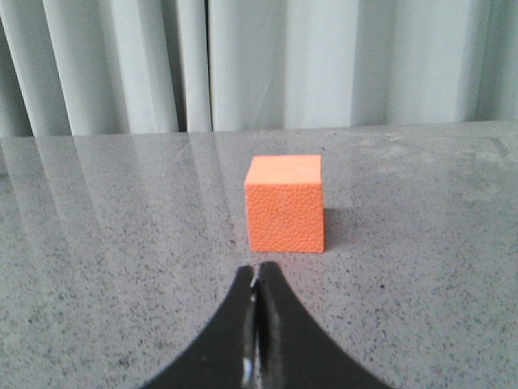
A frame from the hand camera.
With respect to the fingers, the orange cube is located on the right.
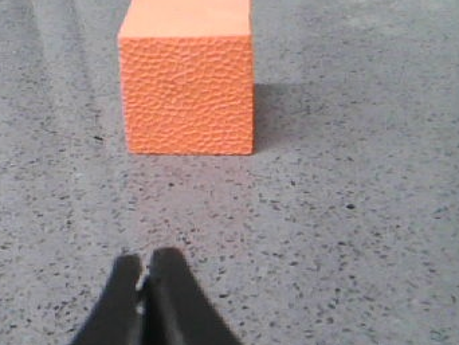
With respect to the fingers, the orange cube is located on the right.
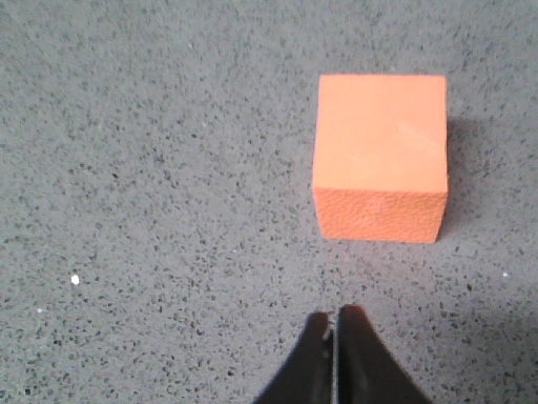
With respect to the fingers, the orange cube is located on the right.
